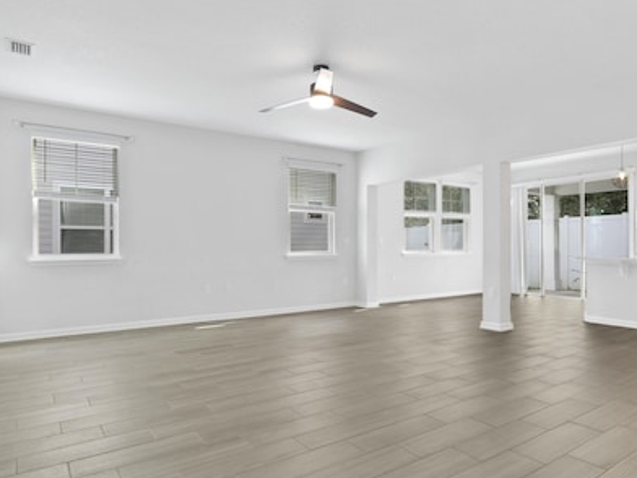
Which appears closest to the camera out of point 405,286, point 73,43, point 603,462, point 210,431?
point 603,462

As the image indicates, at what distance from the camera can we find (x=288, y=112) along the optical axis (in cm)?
560

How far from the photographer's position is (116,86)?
4.87 metres

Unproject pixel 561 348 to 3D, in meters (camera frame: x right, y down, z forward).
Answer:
(2.44, 1.10, 4.38)

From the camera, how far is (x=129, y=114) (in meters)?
5.87

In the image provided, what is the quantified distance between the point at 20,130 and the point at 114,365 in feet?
9.82

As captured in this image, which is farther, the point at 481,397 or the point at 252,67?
the point at 252,67

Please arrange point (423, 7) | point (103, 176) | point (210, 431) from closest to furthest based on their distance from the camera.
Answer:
point (210, 431), point (423, 7), point (103, 176)

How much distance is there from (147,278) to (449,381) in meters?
4.18

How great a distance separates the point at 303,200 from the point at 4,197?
381 cm

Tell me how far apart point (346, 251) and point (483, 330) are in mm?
2940

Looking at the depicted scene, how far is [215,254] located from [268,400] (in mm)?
3706

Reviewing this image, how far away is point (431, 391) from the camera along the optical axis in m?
3.17

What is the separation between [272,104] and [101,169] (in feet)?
7.52

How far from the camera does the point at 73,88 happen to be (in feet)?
16.3

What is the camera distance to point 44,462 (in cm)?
230

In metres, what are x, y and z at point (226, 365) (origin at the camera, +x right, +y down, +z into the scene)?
(-0.79, 1.11, 4.09)

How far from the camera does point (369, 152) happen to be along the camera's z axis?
300 inches

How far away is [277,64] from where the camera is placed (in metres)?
4.15

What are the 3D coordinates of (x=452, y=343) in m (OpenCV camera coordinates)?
(1.43, 1.11, 4.73)

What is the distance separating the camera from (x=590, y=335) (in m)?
5.02

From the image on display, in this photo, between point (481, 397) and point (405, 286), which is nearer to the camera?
point (481, 397)
